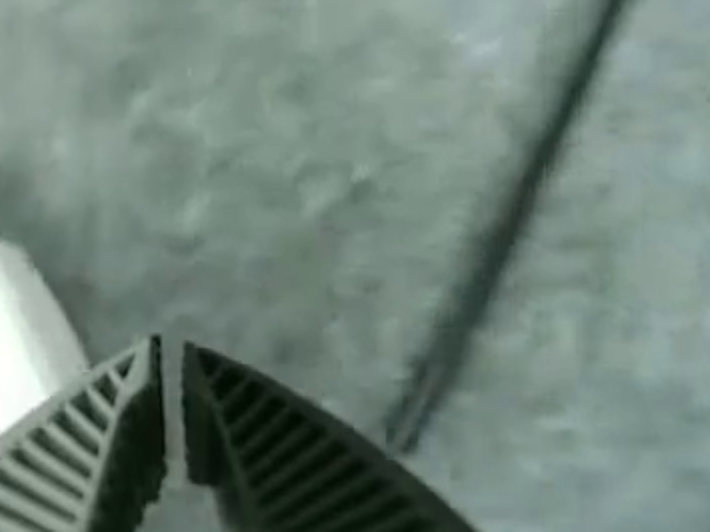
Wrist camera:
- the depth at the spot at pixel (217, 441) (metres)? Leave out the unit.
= 0.107
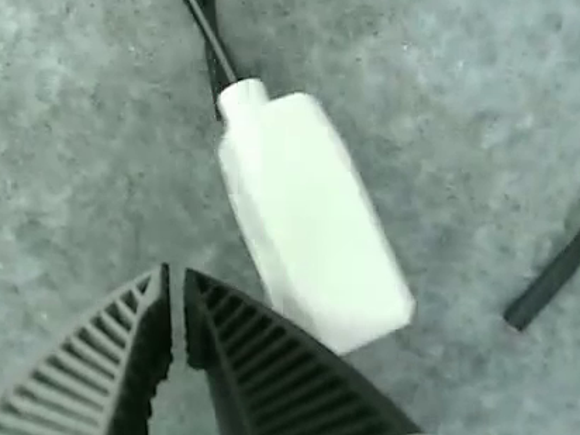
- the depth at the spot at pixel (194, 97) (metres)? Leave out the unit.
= 0.144
